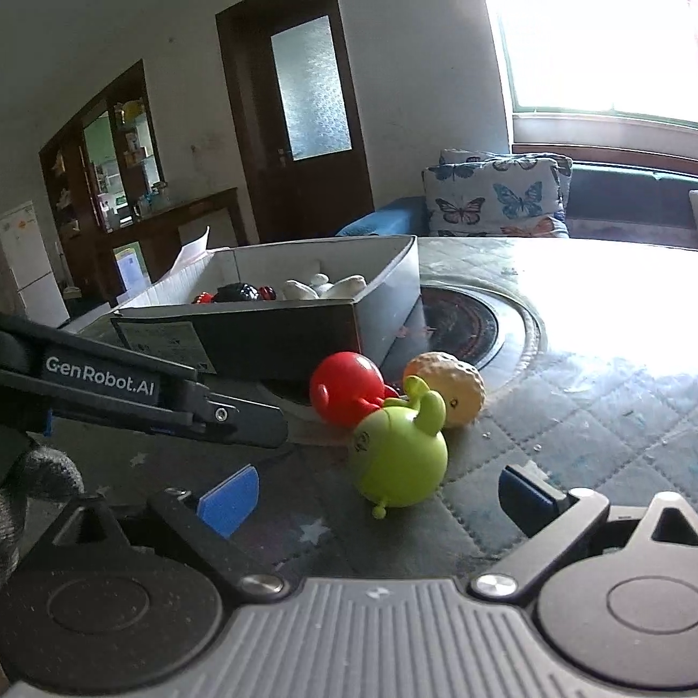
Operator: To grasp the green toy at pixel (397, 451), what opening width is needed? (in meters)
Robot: ~0.054 meters
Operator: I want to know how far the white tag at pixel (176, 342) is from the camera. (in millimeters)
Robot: ~330 millimeters
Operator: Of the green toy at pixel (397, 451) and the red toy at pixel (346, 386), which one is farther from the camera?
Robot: the red toy
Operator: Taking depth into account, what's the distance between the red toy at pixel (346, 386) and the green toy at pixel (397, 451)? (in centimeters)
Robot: ~7.8 centimeters
